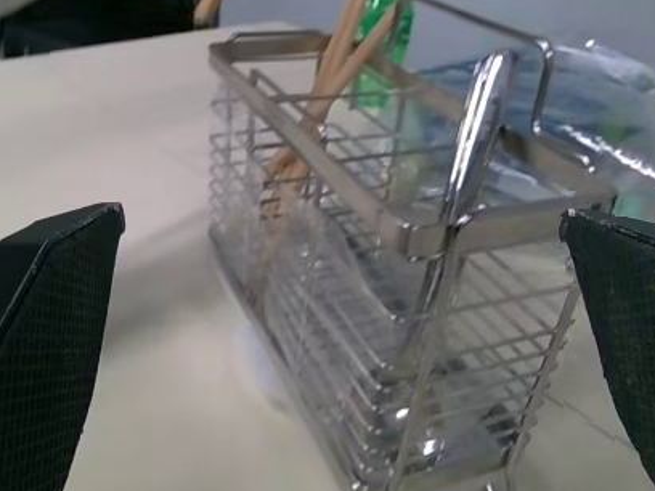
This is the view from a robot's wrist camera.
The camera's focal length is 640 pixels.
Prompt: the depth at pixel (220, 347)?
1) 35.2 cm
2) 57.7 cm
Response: 1)

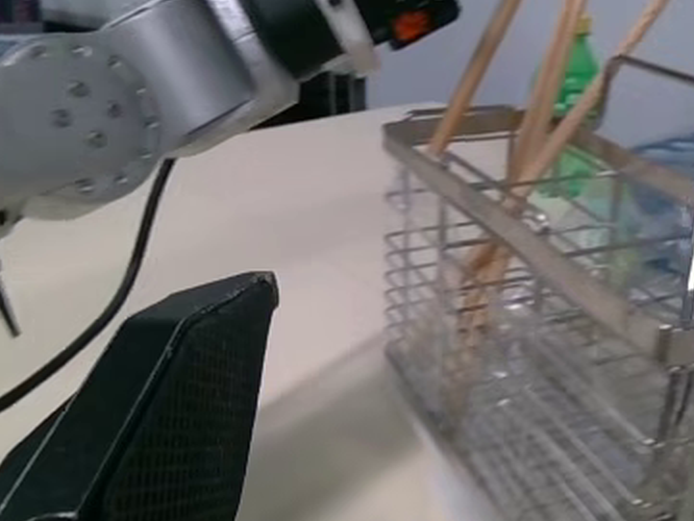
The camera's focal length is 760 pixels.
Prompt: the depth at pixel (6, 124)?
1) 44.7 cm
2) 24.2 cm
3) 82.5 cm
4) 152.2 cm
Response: 2)

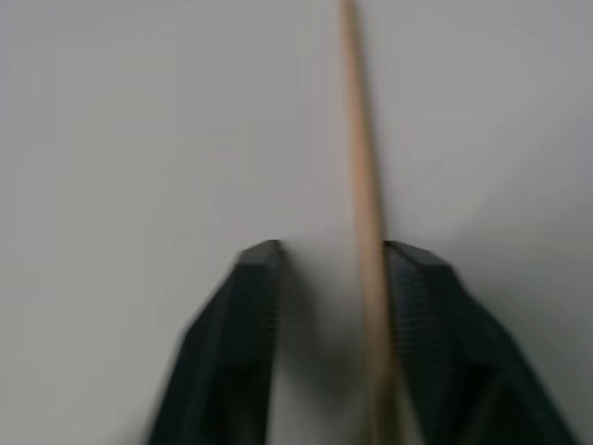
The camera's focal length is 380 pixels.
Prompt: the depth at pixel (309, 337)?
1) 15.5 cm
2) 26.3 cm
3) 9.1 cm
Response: 3)

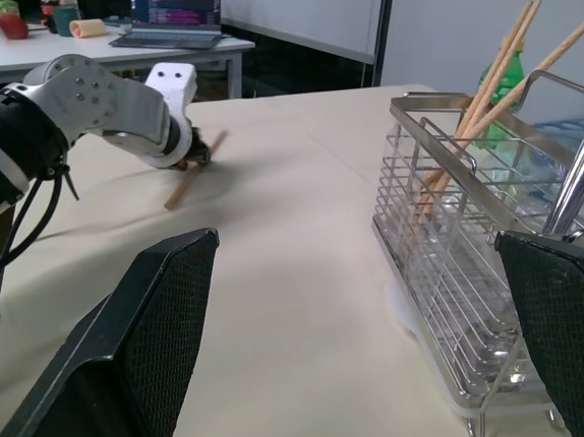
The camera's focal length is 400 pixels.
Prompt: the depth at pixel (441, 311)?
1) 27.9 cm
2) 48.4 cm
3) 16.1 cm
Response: 1)

